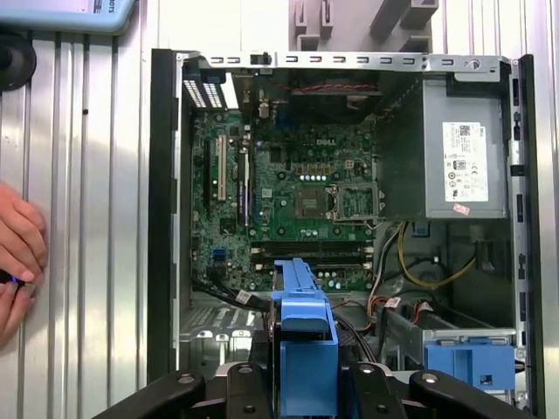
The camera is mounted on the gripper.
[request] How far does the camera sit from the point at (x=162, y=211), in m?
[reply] 0.309 m
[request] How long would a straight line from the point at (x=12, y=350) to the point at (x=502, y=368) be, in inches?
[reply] 23.3 in
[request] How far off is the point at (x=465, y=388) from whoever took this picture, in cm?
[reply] 10.3 cm
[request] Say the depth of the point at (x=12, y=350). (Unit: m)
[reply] 0.467 m
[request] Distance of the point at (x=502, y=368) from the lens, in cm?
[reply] 31.5 cm
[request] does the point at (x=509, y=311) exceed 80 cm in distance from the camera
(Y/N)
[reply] N
